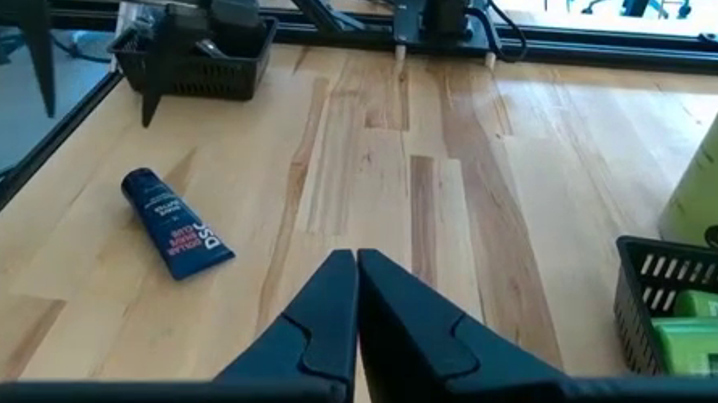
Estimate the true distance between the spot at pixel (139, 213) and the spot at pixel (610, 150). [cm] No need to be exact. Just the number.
42
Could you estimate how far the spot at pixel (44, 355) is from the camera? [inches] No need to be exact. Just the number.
12
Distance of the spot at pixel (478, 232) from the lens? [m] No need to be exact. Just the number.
0.41
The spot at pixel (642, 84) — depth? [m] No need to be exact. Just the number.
0.62
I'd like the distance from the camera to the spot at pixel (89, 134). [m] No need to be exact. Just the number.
0.47
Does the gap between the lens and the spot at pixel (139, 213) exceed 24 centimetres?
yep
